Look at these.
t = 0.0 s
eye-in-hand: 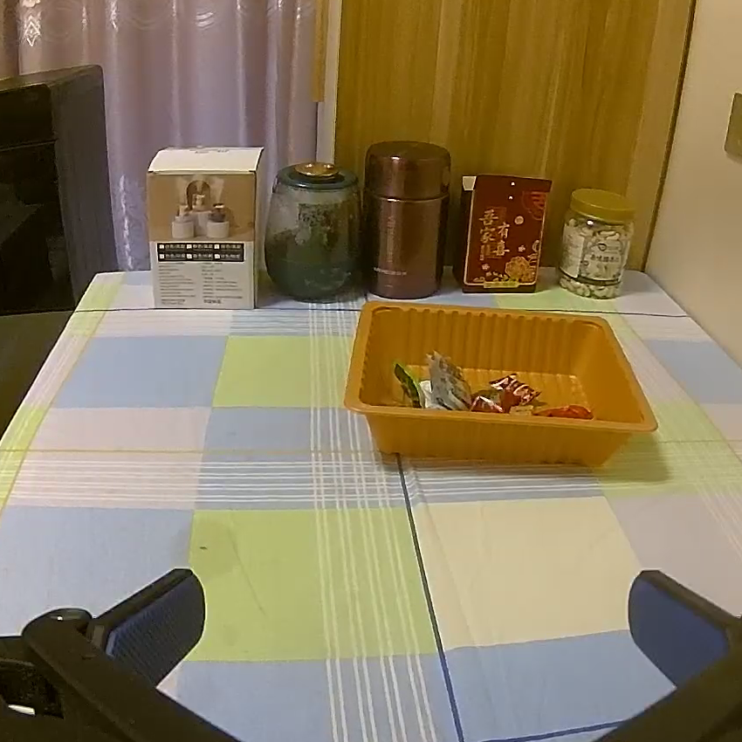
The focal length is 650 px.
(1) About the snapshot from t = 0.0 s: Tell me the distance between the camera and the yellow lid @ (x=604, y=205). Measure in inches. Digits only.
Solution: 33.2
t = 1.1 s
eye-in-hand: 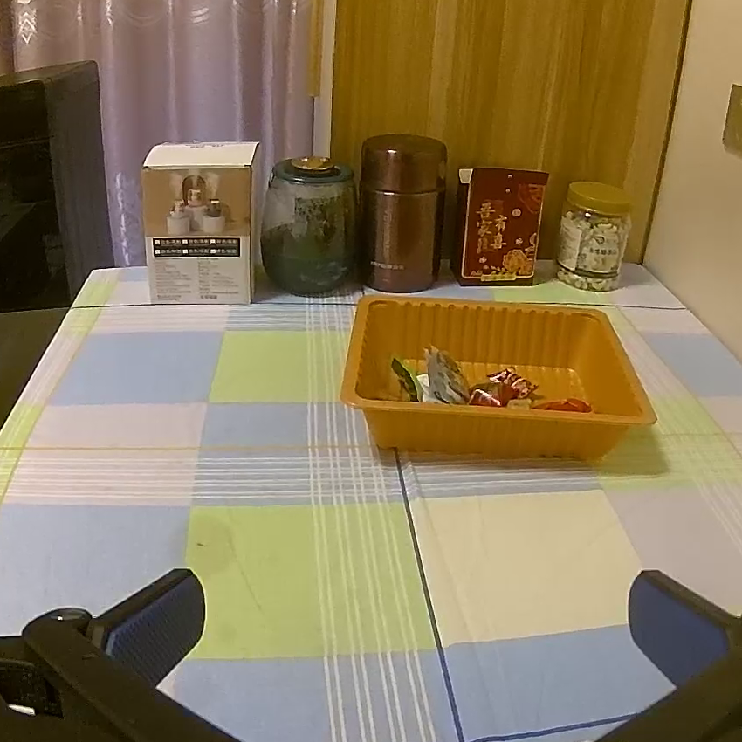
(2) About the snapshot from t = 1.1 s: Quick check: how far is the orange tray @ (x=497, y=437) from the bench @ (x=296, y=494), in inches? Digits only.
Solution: 7.0
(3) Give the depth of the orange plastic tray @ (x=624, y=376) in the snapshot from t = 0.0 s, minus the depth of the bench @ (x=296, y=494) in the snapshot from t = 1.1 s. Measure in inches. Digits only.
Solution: 3.2
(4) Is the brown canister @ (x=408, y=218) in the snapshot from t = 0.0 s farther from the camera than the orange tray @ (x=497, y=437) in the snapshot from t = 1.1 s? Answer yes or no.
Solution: yes
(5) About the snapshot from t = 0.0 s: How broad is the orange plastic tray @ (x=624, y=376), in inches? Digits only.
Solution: 10.6
